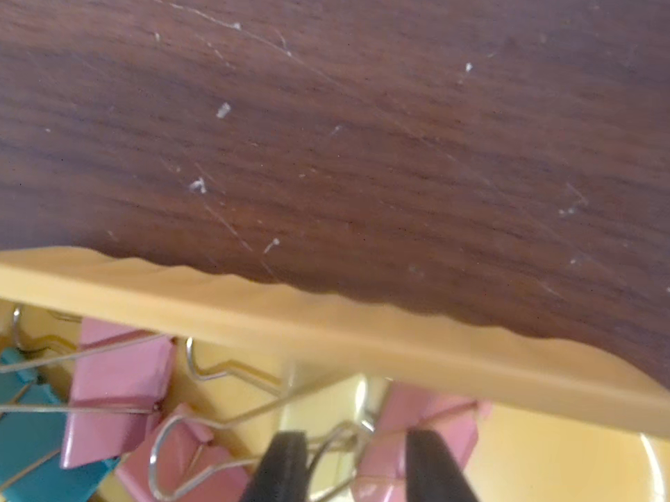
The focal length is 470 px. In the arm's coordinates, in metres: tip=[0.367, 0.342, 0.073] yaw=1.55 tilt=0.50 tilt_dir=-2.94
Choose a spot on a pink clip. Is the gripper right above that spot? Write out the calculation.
Pink clip: at (385, 473)
Spot straight below the gripper: (354, 376)
Gap right in the image ~ 0.009 m
Gap up in the image ~ -0.023 m
Image right, in the arm's axes = (cos(yaw), sin(yaw)) = (cos(1.55), sin(1.55)) = (0.021, 1.000)
Image up, in the arm's axes = (-sin(yaw), cos(yaw)) = (-1.000, 0.021)
Move = gap right * image right + gap up * image up = 0.009 * (0.021, 1.000) + (-0.023) * (-1.000, 0.021) = (0.023, 0.009) m
Goal = tip + move = (0.367, 0.342) + (0.023, 0.009) = (0.390, 0.351) m
Distance to move = sqrt(0.023**2 + 0.009**2) = 0.025 m
Lined up (within 0.02 m)? 0.025 >= 0.02, so no
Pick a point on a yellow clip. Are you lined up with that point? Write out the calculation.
Yellow clip: at (333, 409)
Spot straight below the gripper: (354, 376)
Gap right in the image ~ -0.006 m
Gap up in the image ~ -0.010 m
Image right, in the arm's axes = (cos(yaw), sin(yaw)) = (cos(1.55), sin(1.55)) = (0.021, 1.000)
Image up, in the arm's axes = (-sin(yaw), cos(yaw)) = (-1.000, 0.021)
Move = gap right * image right + gap up * image up = -0.006 * (0.021, 1.000) + (-0.010) * (-1.000, 0.021) = (0.010, -0.006) m
Goal = tip + move = (0.367, 0.342) + (0.010, -0.006) = (0.377, 0.336) m
Distance to move = sqrt(0.010**2 + (-0.006)**2) = 0.012 m
Lined up (within 0.02 m)? 0.012 < 0.02, so yes
